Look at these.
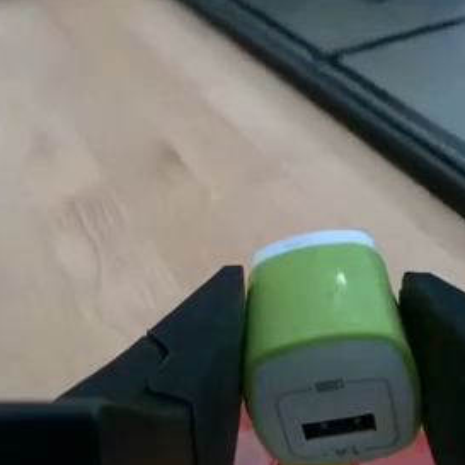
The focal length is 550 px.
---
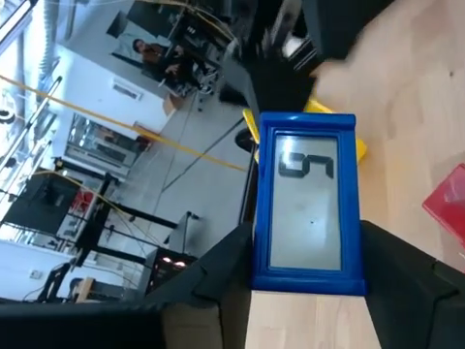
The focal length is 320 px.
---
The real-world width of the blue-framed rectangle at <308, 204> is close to 32 millimetres.
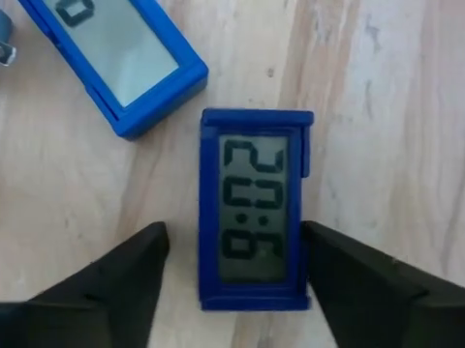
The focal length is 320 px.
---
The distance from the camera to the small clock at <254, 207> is 88 millimetres.
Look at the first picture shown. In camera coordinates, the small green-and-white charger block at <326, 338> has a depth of 83 millimetres.
